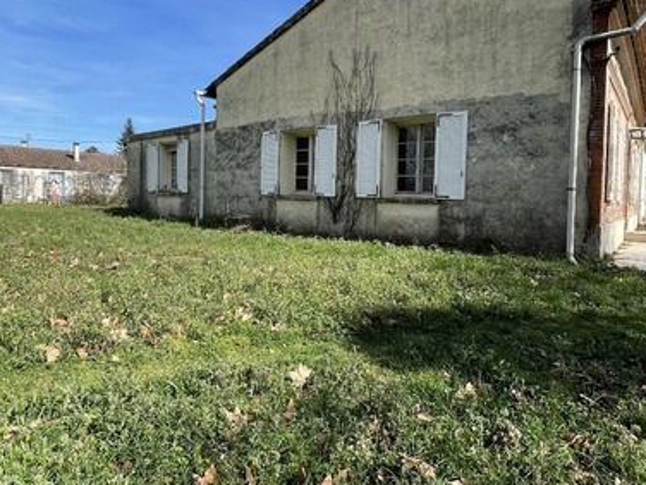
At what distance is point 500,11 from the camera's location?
8.27 m

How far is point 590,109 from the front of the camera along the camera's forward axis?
7.44m

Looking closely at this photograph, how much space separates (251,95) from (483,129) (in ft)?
22.6

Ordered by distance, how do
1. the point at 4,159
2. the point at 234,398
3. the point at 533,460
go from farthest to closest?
the point at 4,159, the point at 234,398, the point at 533,460

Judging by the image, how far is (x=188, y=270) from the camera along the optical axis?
21.7 feet

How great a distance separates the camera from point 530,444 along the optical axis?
2.52 meters

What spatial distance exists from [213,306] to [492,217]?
17.1ft

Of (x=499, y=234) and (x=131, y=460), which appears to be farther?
(x=499, y=234)

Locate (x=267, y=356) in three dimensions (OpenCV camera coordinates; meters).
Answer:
(-0.40, 0.82, 3.90)

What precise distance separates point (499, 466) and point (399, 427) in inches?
20.7

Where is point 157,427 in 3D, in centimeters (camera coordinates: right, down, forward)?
(-82, 92, 275)

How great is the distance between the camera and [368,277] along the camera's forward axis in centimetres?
625

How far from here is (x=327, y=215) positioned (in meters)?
11.4

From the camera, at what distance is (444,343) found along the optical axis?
4127 millimetres

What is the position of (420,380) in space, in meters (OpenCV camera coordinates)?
(0.62, 0.87, 3.37)

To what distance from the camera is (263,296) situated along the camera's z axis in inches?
212

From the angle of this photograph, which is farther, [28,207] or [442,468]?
[28,207]

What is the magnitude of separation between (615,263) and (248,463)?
7.03m

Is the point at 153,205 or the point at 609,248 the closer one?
the point at 609,248

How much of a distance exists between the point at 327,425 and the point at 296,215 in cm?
956

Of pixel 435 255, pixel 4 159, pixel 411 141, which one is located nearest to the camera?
pixel 435 255

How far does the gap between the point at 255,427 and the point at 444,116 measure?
24.4ft

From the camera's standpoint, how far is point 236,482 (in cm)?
232
